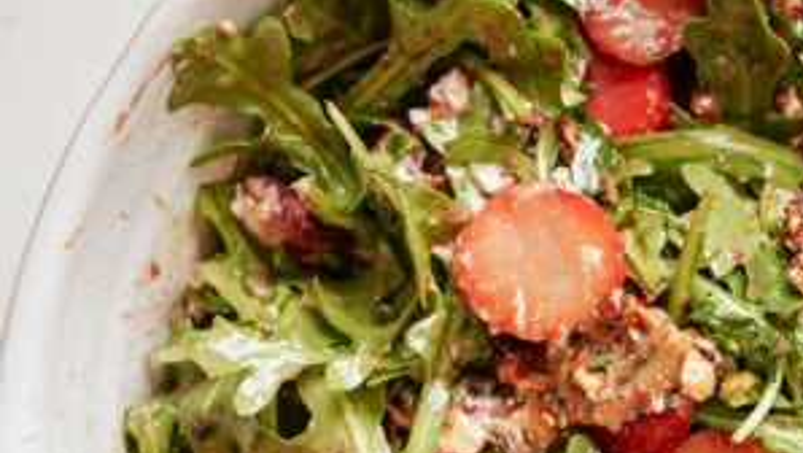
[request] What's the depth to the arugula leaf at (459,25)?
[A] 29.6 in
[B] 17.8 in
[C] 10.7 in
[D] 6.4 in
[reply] [B] 17.8 in
